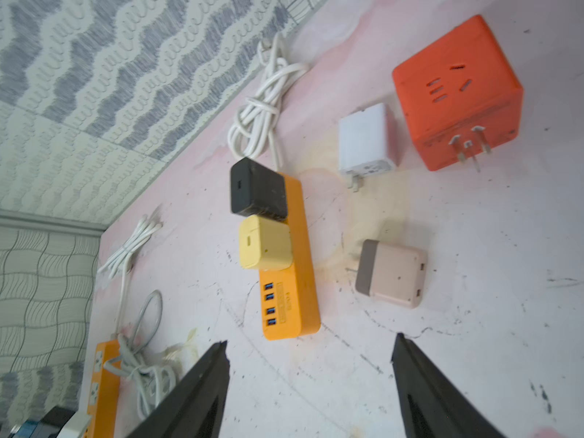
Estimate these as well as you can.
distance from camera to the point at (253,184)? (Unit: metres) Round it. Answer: 0.23 metres
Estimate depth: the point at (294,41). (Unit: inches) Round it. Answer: 14 inches
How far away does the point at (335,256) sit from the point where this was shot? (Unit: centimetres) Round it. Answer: 25 centimetres
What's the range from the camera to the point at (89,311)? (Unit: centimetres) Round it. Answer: 73 centimetres
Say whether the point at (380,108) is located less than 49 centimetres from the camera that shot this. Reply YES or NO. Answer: YES
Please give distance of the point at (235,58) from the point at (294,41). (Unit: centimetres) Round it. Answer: 11 centimetres
